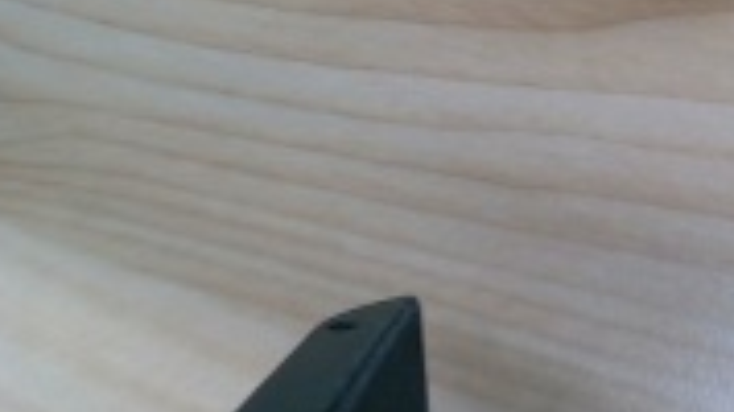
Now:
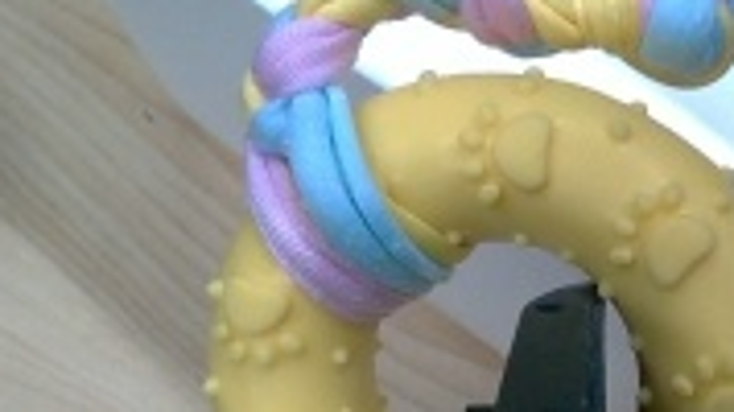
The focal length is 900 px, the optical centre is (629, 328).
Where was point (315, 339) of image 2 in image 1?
moved
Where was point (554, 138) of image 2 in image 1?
moved
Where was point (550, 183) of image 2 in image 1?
moved
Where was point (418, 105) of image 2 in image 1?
moved
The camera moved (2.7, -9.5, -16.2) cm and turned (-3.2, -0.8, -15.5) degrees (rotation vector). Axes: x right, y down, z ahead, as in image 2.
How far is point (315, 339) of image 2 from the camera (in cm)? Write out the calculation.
In image 1: it moved, so can't triangulate
Estimated depth ≈ 9.6 cm
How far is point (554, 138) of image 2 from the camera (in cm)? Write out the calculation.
In image 1: it moved, so can't triangulate
Estimated depth ≈ 9.0 cm
